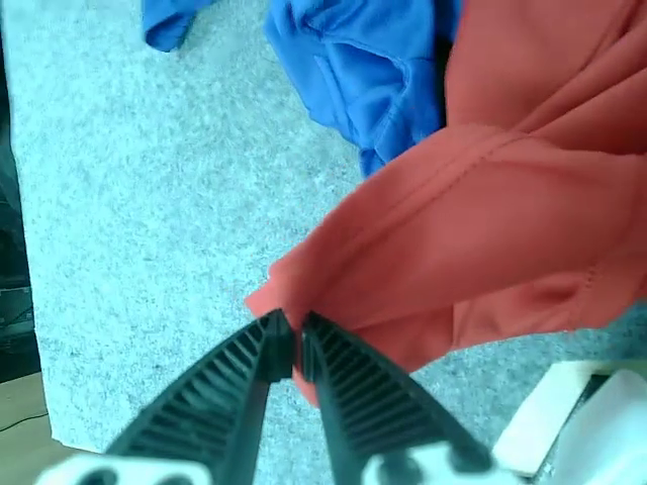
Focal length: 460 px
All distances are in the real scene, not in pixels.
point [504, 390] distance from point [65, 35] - 42 cm.
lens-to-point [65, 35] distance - 38 cm.
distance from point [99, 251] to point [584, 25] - 35 cm.
